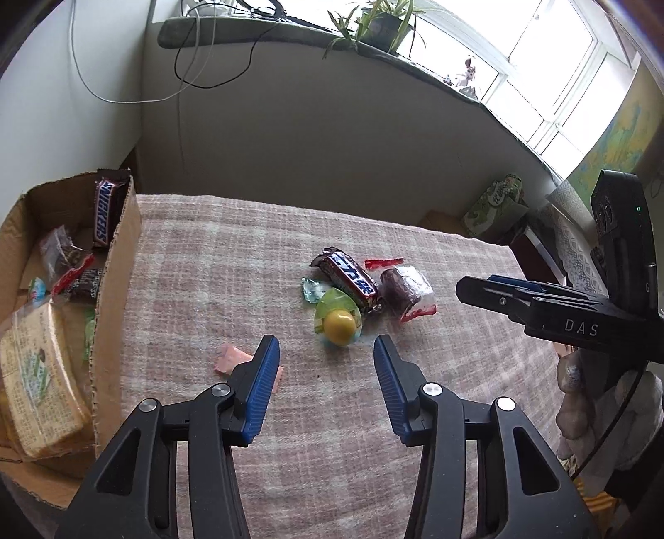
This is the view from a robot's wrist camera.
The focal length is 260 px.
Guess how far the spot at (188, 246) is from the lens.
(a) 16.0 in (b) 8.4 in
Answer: b
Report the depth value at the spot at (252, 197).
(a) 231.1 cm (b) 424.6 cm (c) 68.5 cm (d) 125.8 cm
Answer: c
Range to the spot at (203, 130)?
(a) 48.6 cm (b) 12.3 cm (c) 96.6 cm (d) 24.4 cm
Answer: a
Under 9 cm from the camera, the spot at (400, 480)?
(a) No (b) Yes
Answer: a
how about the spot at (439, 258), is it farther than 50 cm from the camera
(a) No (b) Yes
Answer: a
